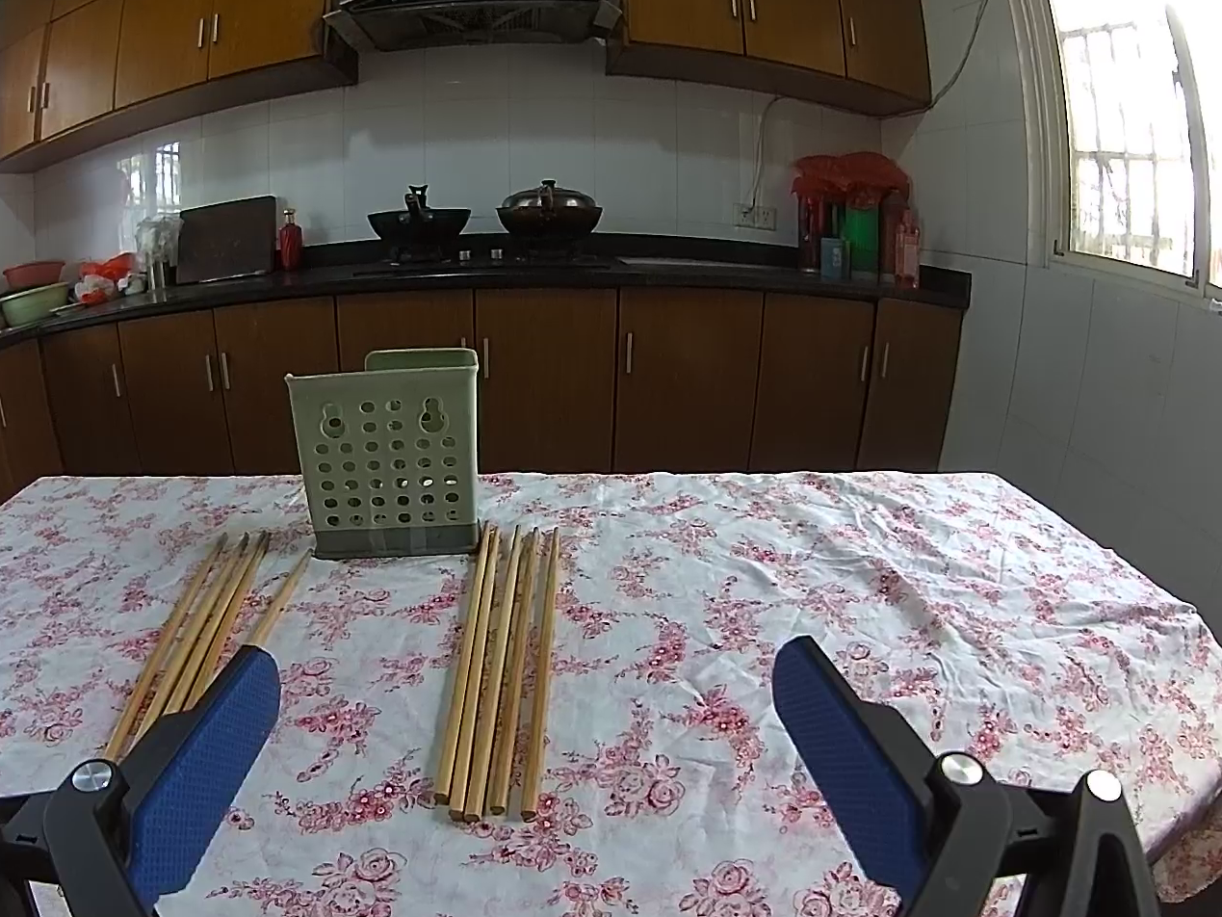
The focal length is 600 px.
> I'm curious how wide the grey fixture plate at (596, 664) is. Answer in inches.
There isn't a grey fixture plate in this view.
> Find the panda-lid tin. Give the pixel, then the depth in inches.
This image doesn't seem to have a panda-lid tin in it.
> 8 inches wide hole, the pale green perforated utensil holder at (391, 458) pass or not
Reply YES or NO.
YES.
